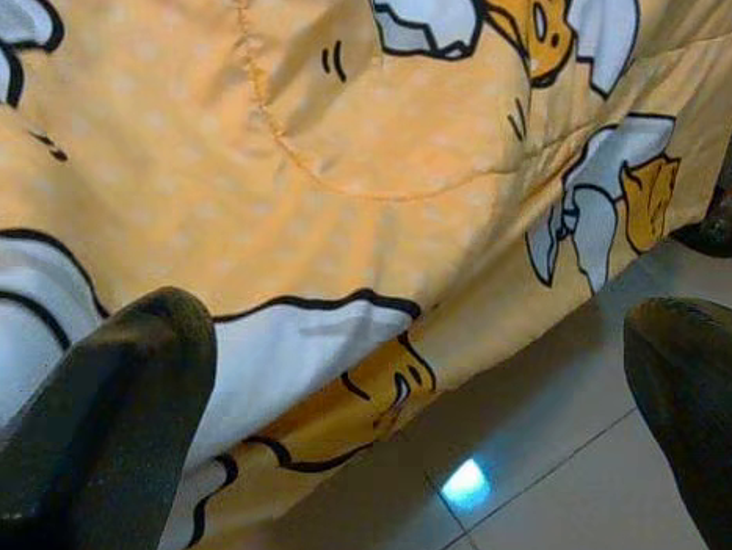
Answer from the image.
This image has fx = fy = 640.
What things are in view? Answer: A cartoon-patterned cloth, a tiled floor with a bright reflection, and two dark gripper fingers.
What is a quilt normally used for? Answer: It is used to cover a bed and keep a sleeper warm.
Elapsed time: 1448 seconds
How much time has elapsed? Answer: 1448 seconds
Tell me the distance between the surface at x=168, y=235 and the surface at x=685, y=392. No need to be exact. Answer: Looks like 25 centimeters.
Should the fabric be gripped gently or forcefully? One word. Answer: Gently
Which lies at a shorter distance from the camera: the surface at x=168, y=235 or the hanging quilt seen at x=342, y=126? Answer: the surface at x=168, y=235
